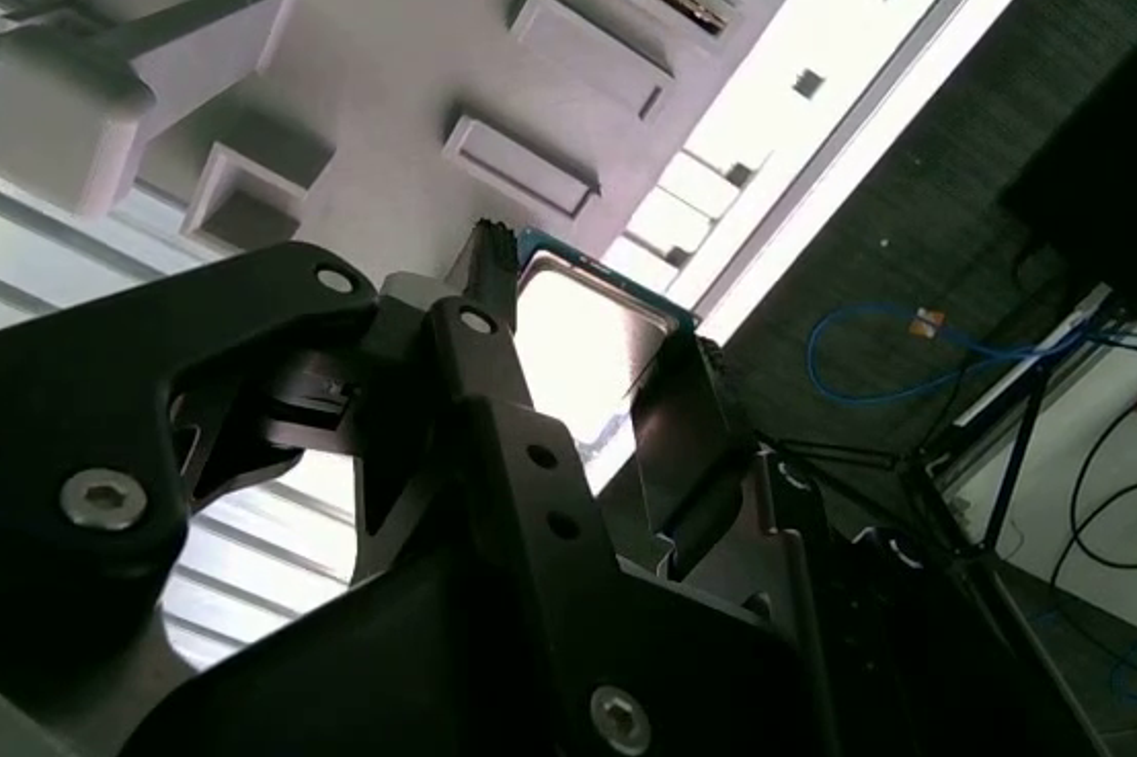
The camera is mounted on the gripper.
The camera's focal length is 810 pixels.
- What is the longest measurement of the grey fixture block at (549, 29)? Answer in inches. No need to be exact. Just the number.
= 2
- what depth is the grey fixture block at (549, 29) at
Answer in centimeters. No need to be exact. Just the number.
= 27
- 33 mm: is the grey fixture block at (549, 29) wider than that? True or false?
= False.
